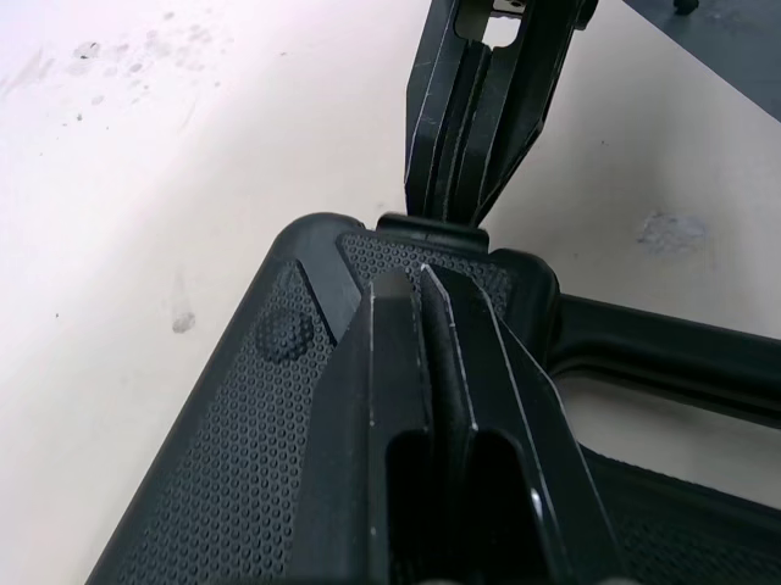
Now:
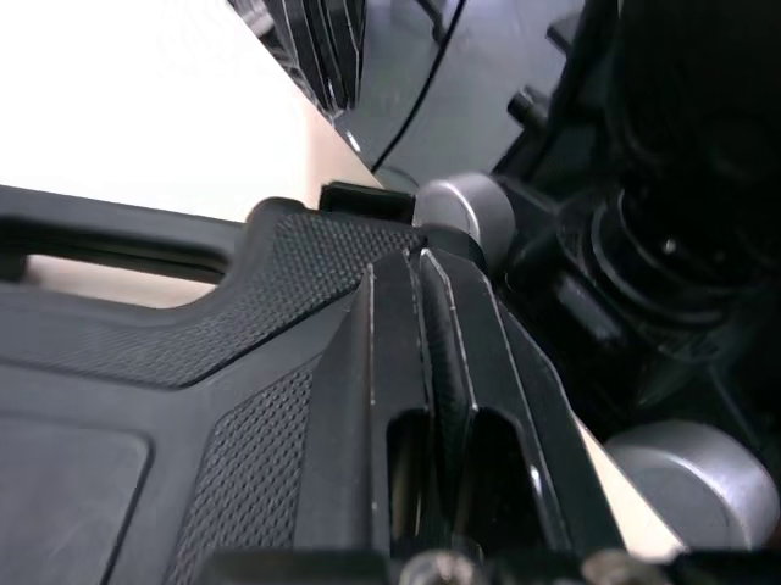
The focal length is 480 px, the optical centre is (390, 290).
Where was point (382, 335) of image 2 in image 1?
on the gripper
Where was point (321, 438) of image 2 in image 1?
on the gripper
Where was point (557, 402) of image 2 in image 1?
on the gripper
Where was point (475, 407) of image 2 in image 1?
on the gripper
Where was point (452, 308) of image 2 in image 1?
on the gripper
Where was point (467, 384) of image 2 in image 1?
on the gripper
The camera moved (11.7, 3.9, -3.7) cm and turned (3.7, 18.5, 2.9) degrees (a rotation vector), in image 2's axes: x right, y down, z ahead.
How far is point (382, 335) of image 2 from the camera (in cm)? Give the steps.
Same point in image 1: it moves with the camera, so can't triangulate
Depth ~ 6.5 cm
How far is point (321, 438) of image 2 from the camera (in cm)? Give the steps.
Same point in image 1: it moves with the camera, so can't triangulate
Depth ~ 5.7 cm
